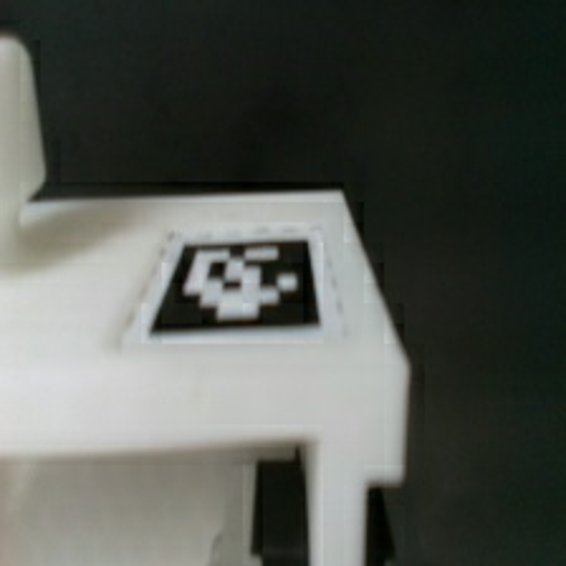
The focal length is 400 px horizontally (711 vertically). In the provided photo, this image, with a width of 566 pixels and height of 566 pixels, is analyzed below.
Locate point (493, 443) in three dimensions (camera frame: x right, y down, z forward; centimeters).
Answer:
(7.5, 3.4, 14.6)

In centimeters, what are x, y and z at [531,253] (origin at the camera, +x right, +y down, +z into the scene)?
(8.1, -0.5, 13.2)

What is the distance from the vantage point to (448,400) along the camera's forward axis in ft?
0.469

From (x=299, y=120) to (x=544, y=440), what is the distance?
0.111 metres

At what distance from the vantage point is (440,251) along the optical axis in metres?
0.132

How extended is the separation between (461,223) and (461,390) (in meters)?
0.035

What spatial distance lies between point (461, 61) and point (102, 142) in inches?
4.40

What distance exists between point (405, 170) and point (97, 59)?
0.319 ft

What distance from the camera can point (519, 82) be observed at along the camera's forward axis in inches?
4.79

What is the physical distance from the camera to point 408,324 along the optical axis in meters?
0.137

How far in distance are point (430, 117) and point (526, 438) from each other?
0.253 ft

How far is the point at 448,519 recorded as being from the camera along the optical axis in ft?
0.500

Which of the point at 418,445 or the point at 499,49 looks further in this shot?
the point at 418,445

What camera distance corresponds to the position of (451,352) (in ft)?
0.457

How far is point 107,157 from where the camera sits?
128mm

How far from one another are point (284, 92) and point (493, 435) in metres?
0.102

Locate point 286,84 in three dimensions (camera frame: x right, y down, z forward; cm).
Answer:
(0.0, -3.4, 12.3)

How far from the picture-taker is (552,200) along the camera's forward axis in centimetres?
12.9

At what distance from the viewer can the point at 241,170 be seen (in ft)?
0.420

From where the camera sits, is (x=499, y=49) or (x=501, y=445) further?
(x=501, y=445)

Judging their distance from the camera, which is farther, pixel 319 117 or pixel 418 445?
pixel 418 445
